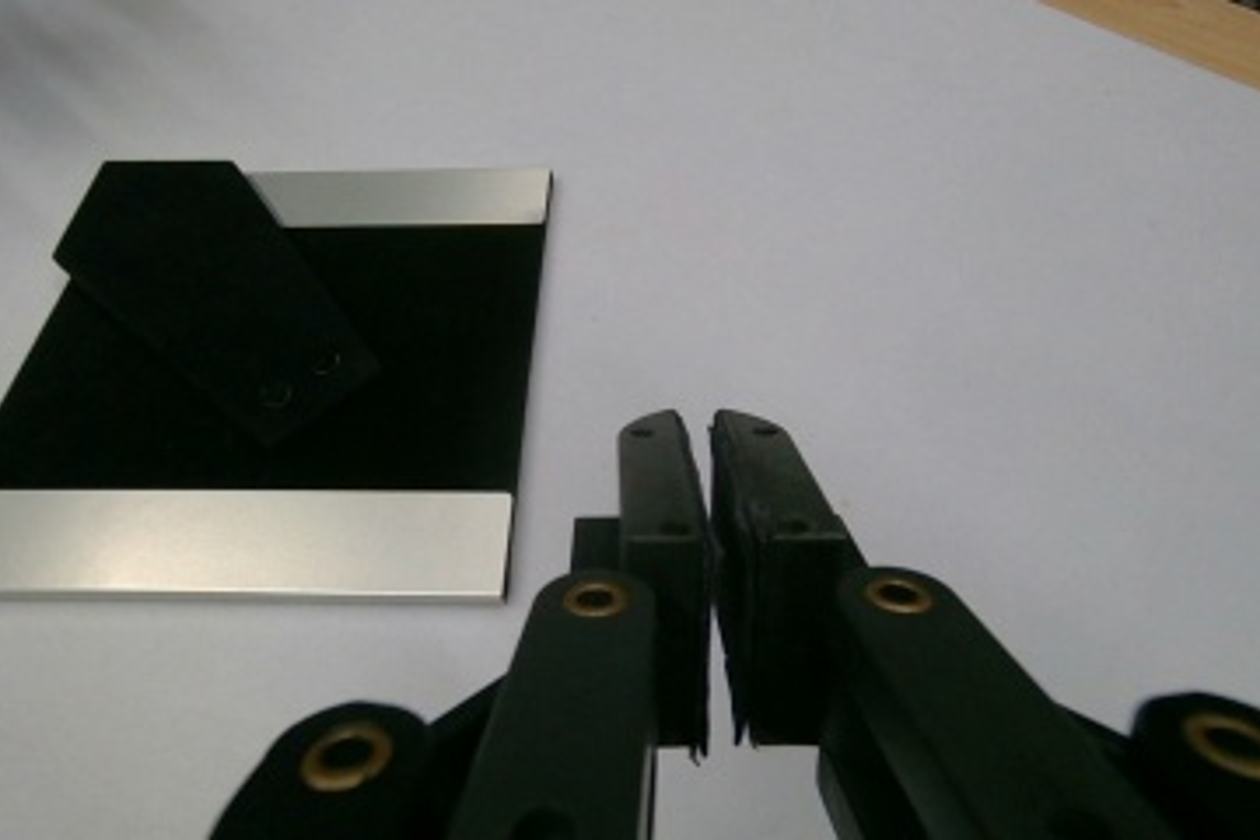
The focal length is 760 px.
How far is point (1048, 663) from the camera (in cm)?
18.3
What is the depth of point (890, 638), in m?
0.06
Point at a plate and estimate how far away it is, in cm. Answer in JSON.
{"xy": [243, 404], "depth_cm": 22.2}
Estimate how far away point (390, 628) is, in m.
0.19
